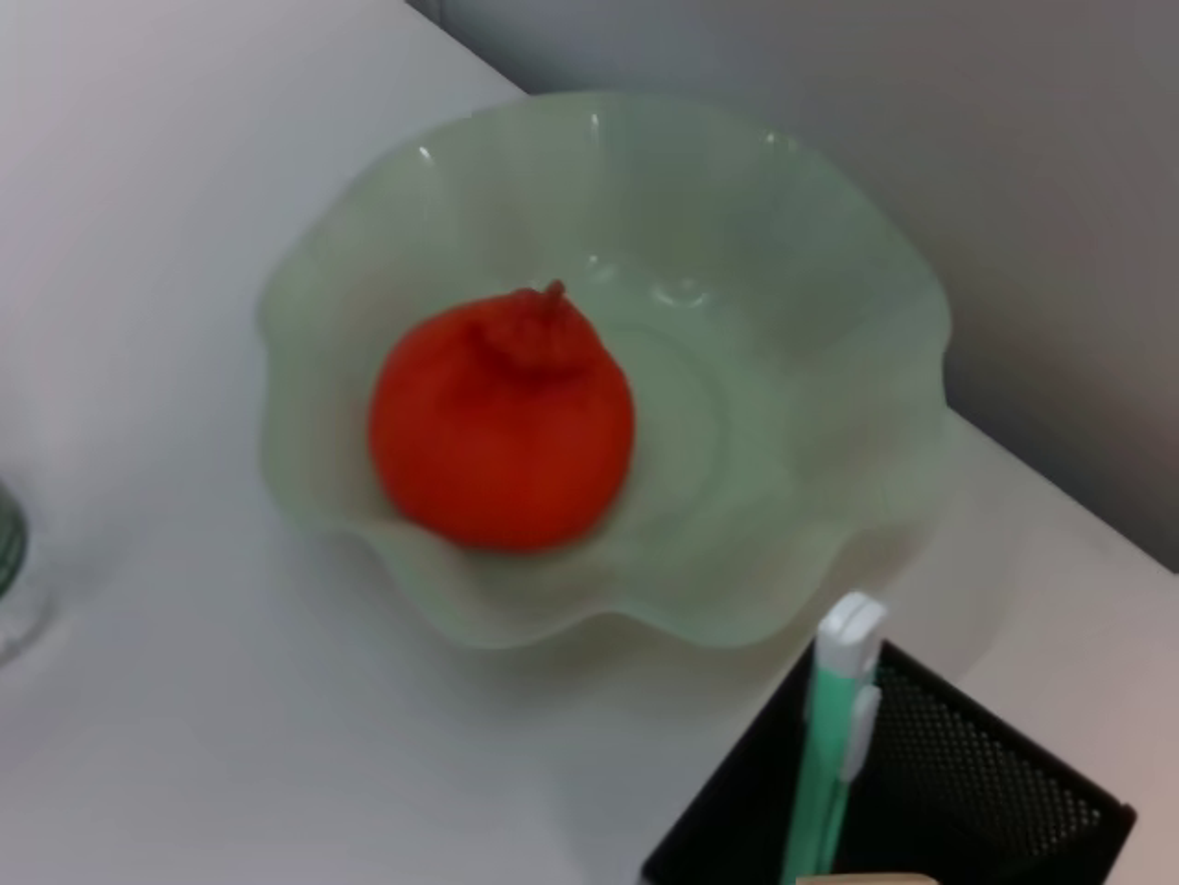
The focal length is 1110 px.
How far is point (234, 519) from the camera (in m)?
0.374
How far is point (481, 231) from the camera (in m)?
0.406
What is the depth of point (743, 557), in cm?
36.1
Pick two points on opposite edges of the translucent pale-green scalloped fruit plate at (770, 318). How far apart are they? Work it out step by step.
Actual size ~ 20.8 cm
Edge pixels: (270, 372), (940, 367)
Apparent size = sqrt((940 - 270)**2 + (372 - 367)**2) = 670 px
